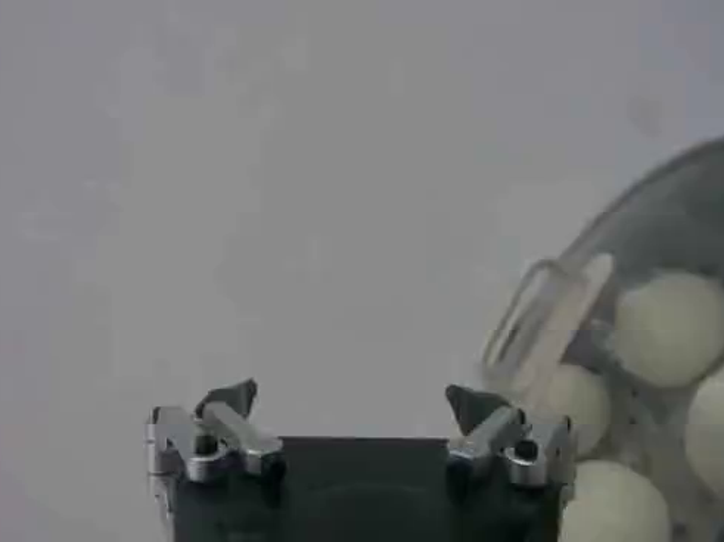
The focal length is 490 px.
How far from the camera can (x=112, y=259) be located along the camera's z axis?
541mm

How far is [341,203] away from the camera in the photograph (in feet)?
1.864

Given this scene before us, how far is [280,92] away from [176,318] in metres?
0.290

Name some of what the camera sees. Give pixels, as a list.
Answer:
- baozi (674, 324)

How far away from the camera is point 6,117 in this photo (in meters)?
0.527

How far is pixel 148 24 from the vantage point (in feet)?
1.787

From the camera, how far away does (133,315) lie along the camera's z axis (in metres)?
0.544

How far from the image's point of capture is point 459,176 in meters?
0.579

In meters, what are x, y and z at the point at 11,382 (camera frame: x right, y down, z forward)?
(-0.406, 0.129, 0.531)

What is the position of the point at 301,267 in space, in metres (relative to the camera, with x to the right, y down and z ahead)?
(-0.071, -0.004, 0.563)

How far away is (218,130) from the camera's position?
55.1 cm

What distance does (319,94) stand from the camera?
1.852 ft

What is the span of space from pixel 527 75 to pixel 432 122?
124 mm

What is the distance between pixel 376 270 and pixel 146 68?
1.163 ft

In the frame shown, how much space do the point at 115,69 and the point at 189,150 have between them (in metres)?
0.127
